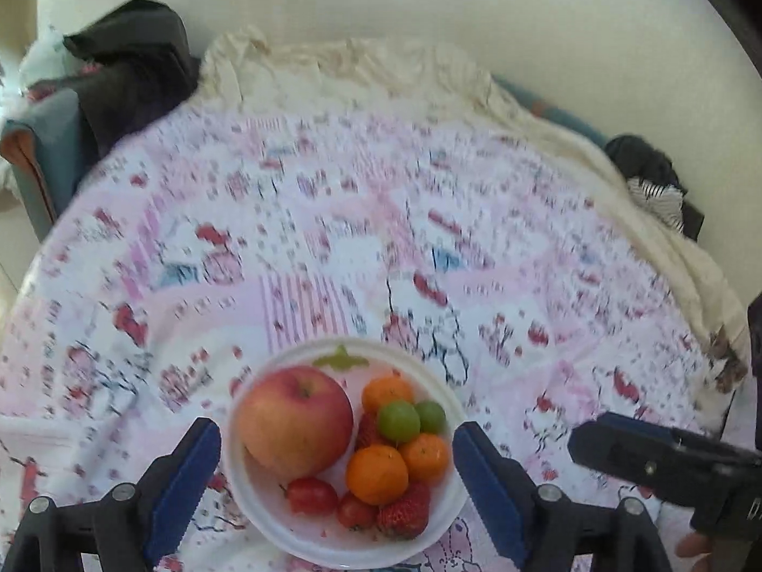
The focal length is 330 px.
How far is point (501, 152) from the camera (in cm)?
72.4
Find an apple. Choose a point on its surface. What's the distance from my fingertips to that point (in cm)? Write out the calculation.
Where the fingertips would meet: pixel (335, 421), depth ≈ 13.1 cm
Apple: pixel (296, 418), depth ≈ 19.9 cm
Ahead = object depth - fingertip depth = 19.9 - 13.1 = 6.8 cm
Right of the fingertips ≈ -2.4 cm
Down from the fingertips ≈ 1.6 cm
Distance = √(ahead² + right² + down²) = √(6.8² + (-2.4)² + 1.6²) = 7.4 cm
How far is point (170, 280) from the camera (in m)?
0.307
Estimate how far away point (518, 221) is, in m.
0.488
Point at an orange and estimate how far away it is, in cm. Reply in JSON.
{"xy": [376, 474], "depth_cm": 20.2}
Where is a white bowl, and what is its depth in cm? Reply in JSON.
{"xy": [320, 540], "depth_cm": 20.3}
